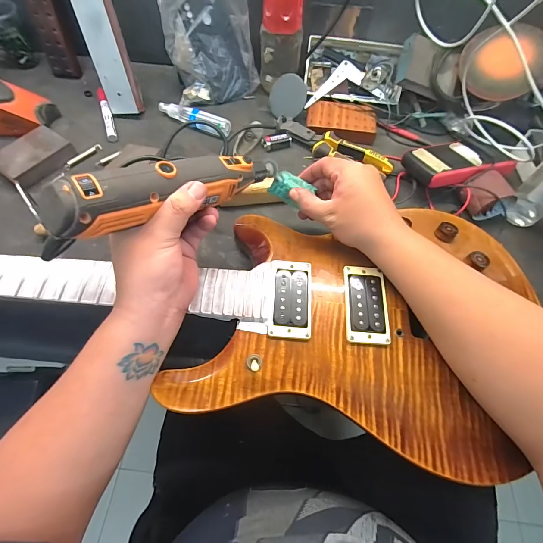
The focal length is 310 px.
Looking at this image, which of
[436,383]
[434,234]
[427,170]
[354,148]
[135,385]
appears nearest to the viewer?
[135,385]

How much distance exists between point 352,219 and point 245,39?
0.452 m

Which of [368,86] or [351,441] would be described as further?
[368,86]

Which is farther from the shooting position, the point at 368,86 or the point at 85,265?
the point at 368,86

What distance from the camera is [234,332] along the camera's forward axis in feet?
1.119

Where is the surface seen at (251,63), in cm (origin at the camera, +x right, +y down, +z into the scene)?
(-3.8, -40.5, 60.7)

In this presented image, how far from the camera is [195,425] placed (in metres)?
0.514

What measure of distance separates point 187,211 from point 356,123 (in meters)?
0.401

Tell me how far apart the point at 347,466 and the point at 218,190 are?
18.16 inches

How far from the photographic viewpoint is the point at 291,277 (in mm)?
364

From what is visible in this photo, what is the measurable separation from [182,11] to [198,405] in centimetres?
59.4

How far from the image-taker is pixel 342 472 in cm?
49.0

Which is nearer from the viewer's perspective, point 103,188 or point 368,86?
point 103,188

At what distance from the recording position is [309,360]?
329mm

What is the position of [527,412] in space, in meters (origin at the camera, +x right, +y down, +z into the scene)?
(0.209, 0.115, 0.255)

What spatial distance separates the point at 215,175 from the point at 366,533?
392 millimetres

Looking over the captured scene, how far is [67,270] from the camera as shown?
358 millimetres

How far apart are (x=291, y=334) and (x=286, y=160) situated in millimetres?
332

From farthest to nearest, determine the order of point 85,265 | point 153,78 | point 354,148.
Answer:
point 153,78, point 354,148, point 85,265

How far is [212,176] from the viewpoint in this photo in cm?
30.9

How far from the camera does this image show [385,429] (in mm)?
310

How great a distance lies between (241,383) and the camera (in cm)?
31.9

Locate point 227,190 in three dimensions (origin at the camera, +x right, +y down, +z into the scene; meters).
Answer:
(-0.046, -0.085, 0.328)
